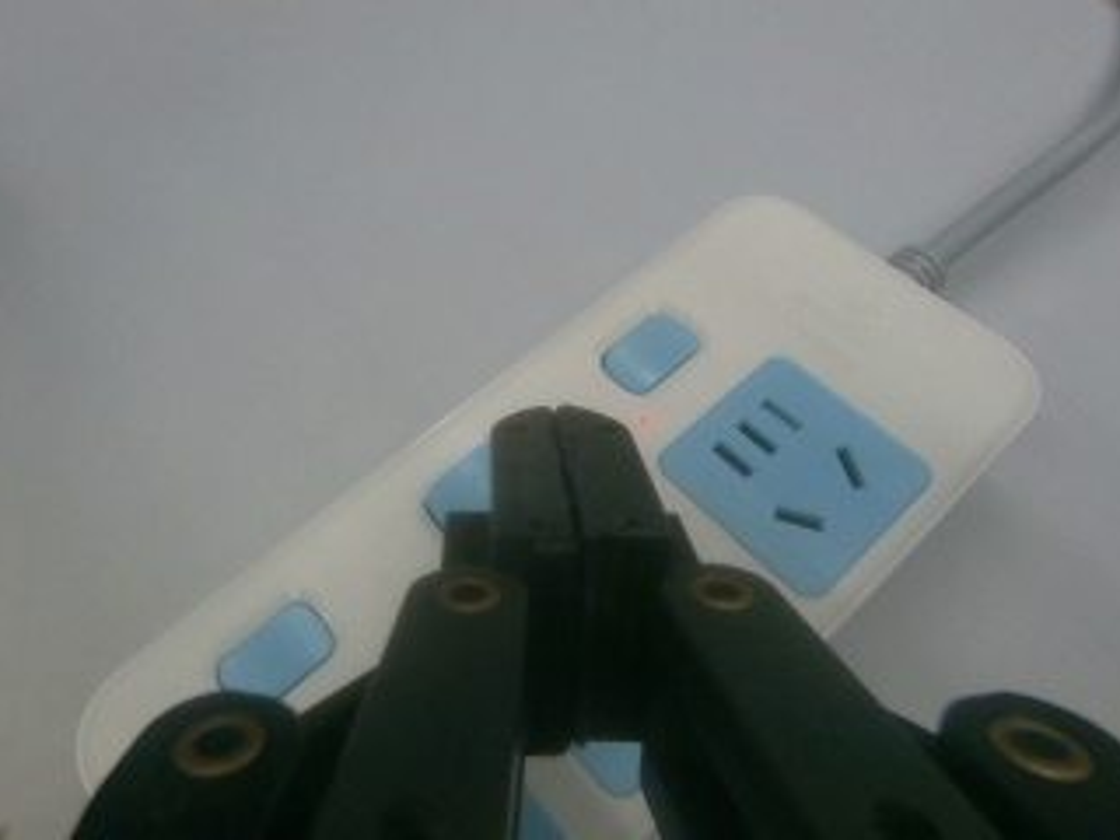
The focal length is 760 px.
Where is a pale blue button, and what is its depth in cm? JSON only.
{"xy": [652, 351], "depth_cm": 14.2}
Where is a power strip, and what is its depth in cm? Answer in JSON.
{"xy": [817, 400], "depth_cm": 13.5}
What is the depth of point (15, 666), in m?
0.15
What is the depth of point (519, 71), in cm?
22.2
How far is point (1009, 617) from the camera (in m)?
0.14
